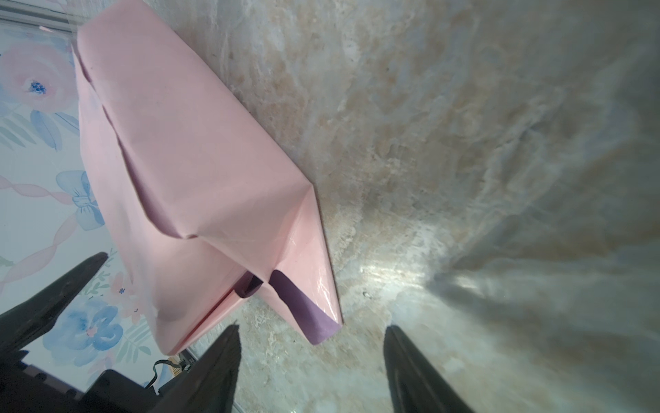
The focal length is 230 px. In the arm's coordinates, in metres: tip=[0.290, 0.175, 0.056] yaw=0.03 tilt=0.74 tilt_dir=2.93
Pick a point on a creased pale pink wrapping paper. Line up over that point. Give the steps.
Creased pale pink wrapping paper: pixel (207, 200)
Spot straight below the gripper: (372, 285)
Gap right in the image ~ -0.055 m
Gap up in the image ~ 0.048 m
Image right, in the arm's axes = (cos(yaw), sin(yaw)) = (cos(0.03), sin(0.03)) = (1.000, 0.030)
Image up, in the arm's axes = (-sin(yaw), cos(yaw)) = (-0.030, 1.000)
Move = gap right * image right + gap up * image up = -0.055 * (1.000, 0.030) + 0.048 * (-0.030, 1.000) = (-0.056, 0.046) m
Target = tip + move = (0.290, 0.175) + (-0.056, 0.046) = (0.234, 0.221) m
Distance to move = sqrt((-0.056)**2 + 0.046**2) = 0.072 m
Already lined up (within 0.02 m)? 0.072 >= 0.02, so no
